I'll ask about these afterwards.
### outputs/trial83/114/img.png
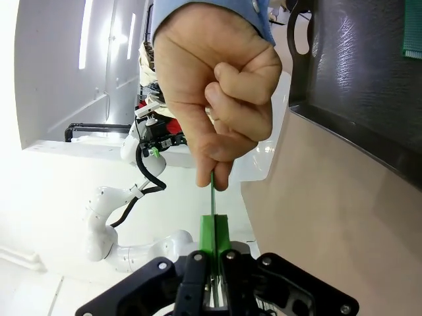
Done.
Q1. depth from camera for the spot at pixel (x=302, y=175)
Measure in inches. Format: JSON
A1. {"result_in": 17.6}

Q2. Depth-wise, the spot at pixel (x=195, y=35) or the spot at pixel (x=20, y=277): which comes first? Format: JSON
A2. {"result": "spot at pixel (x=195, y=35)"}

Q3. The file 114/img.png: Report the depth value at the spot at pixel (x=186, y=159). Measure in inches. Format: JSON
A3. {"result_in": 78.9}

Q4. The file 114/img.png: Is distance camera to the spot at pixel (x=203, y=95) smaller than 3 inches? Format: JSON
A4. {"result": false}

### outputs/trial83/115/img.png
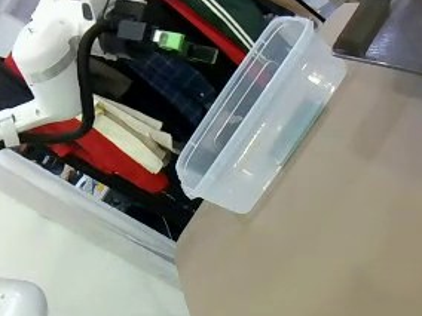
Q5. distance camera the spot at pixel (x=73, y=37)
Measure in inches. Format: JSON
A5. {"result_in": 32.1}

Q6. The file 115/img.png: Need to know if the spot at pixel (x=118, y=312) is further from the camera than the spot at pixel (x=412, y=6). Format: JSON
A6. {"result": true}

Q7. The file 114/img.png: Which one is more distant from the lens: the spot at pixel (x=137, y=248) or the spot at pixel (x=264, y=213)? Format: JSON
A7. {"result": "spot at pixel (x=137, y=248)"}

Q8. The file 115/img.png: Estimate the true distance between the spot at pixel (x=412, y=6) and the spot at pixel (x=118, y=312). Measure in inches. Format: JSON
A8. {"result_in": 68.5}

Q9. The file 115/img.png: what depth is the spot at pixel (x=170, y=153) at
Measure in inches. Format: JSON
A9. {"result_in": 84.6}

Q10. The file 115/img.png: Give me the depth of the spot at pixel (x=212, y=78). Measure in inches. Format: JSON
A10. {"result_in": 78.2}

